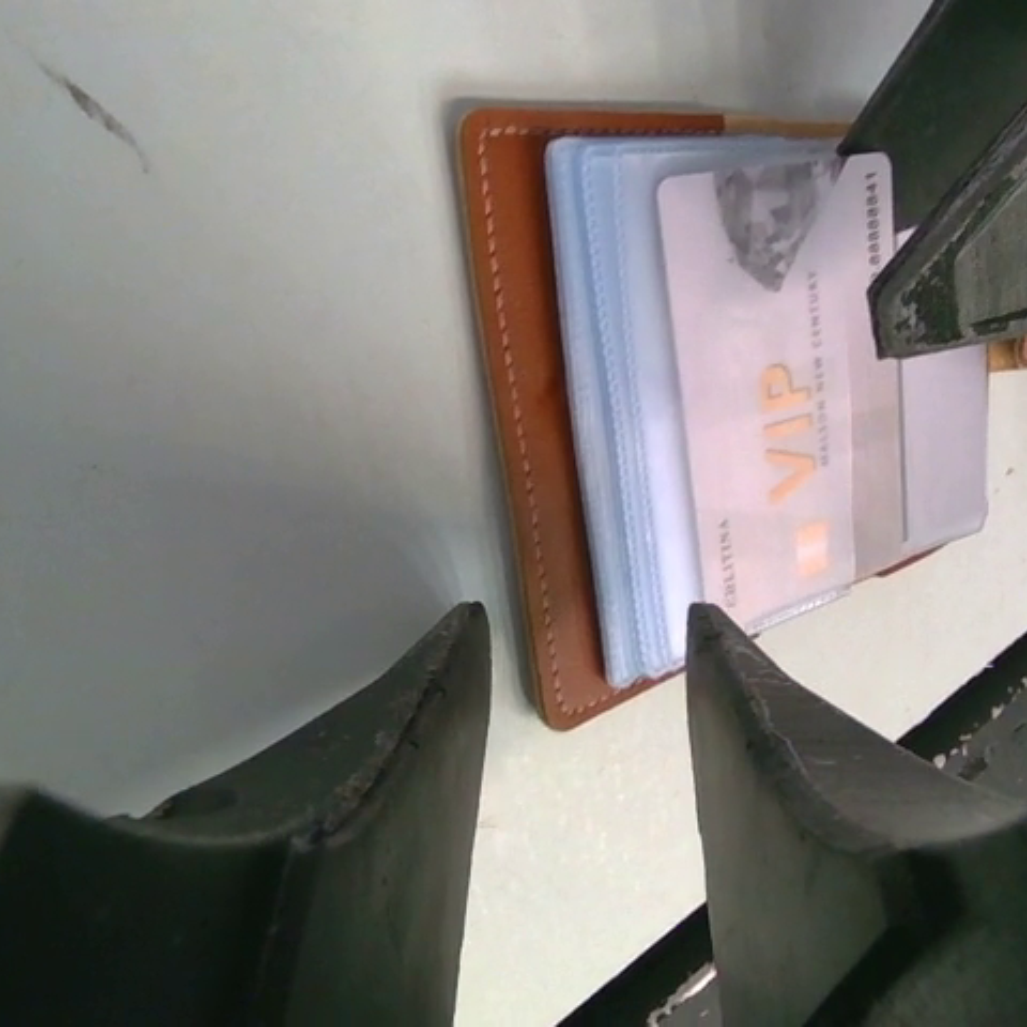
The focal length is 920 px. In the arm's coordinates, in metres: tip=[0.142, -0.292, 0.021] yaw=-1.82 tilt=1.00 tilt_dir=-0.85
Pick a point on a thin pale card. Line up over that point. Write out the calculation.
Thin pale card: at (775, 230)
Spot straight below the gripper: (537, 613)
Gap right in the picture ≈ 0.047 m
Gap up in the picture ≈ 0.069 m
Picture right, in the arm's axes = (cos(yaw), sin(yaw)) = (cos(-1.82), sin(-1.82)) = (-0.247, -0.969)
Picture up, in the arm's axes = (-sin(yaw), cos(yaw)) = (0.969, -0.247)
Move = gap right · picture right + gap up · picture up = 0.047 · (-0.247, -0.969) + 0.069 · (0.969, -0.247) = (0.055, -0.063) m
New position = tip + move = (0.142, -0.292) + (0.055, -0.063) = (0.197, -0.355) m
Length of the move = √(0.055² + (-0.063)²) = 0.084 m
Already lined up (within 0.02 m)? 0.084 ≥ 0.02, so no
